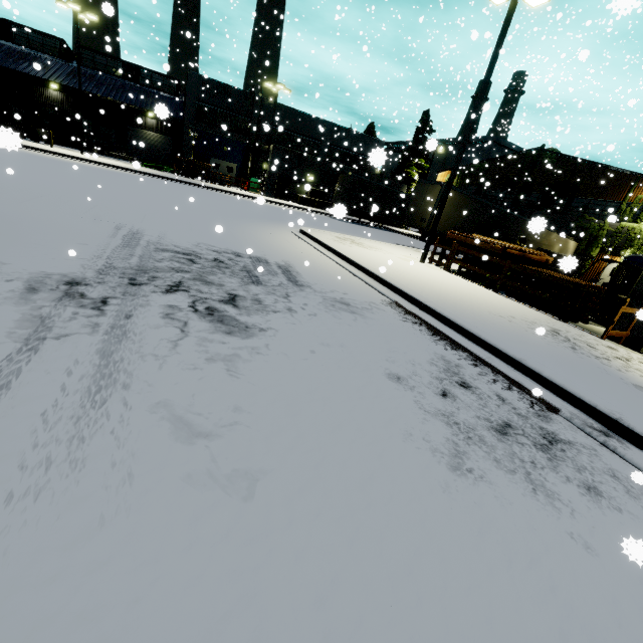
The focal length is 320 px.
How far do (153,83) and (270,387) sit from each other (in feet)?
172

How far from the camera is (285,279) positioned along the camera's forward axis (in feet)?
25.3

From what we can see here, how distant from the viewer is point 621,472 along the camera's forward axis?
12.1 ft

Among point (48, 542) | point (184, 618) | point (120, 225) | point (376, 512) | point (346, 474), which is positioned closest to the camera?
point (184, 618)

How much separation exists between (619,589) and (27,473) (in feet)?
13.8

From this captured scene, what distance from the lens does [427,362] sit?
521 cm

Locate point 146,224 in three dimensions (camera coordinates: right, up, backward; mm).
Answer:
(-5266, 2912, -9656)

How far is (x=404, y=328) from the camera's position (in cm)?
651

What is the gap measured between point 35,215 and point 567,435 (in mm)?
11436

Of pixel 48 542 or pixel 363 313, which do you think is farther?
pixel 363 313

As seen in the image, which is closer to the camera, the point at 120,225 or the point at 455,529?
the point at 455,529

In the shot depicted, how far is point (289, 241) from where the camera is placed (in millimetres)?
12922

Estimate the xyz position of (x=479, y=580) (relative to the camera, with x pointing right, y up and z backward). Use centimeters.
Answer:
(106, -173, -215)

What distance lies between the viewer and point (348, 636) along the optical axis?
171cm

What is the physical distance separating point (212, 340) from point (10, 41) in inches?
2128

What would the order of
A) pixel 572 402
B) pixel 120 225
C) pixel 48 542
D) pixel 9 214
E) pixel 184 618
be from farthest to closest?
pixel 120 225, pixel 9 214, pixel 572 402, pixel 48 542, pixel 184 618

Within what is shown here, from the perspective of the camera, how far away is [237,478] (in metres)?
2.43

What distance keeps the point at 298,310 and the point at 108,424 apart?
375 centimetres

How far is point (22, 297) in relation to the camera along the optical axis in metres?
4.10

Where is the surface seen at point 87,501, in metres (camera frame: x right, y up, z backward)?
(-1.47, -1.14, -2.03)

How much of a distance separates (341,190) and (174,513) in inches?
1235

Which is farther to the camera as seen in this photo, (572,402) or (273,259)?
(273,259)

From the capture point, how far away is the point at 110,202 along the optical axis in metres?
11.6
